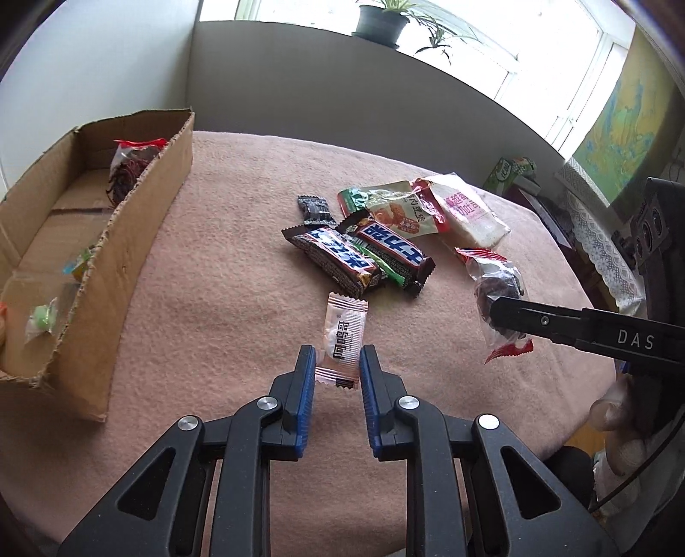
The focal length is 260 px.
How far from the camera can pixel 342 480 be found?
0.108 m

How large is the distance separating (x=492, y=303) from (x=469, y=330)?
0.062m

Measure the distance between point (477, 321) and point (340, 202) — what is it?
0.557 ft

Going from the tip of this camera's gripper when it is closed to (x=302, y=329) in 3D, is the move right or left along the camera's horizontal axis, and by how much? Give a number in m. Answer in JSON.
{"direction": "left", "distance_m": 0.021}

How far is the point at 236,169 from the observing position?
0.789ft

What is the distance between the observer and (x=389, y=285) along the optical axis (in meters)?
0.197

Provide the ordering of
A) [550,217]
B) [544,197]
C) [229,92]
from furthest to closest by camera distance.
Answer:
[544,197] → [550,217] → [229,92]

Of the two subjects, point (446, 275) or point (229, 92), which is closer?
point (446, 275)

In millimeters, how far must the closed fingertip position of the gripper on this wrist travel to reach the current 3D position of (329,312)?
21

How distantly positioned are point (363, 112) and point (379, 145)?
125 mm

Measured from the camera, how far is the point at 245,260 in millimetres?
177

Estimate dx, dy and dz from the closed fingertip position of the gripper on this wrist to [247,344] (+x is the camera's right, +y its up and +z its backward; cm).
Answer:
(-5.1, 0.1, -1.0)

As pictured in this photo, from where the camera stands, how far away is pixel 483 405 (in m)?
0.156

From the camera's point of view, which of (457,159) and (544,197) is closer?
(457,159)

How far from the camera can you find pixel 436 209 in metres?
0.244

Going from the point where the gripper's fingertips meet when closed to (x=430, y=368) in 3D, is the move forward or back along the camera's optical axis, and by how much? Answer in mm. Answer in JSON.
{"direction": "forward", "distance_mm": 34}

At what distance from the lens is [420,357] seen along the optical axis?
168mm

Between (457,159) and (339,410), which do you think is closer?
(339,410)

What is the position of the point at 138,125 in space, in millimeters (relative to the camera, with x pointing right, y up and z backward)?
(-205, 164, -175)

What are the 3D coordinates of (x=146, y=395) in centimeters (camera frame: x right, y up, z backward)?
(-10.1, -5.9, -10.3)

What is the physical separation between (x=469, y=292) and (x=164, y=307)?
246mm

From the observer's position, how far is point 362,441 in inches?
4.90

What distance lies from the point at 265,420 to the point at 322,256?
127mm

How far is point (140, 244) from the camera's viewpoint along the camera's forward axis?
0.438 ft

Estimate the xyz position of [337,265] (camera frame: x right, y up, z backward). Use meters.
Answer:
(0.000, 0.013, -0.178)

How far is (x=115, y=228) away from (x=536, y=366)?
0.336 meters

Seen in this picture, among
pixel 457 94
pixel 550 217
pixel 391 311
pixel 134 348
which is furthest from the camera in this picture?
pixel 550 217
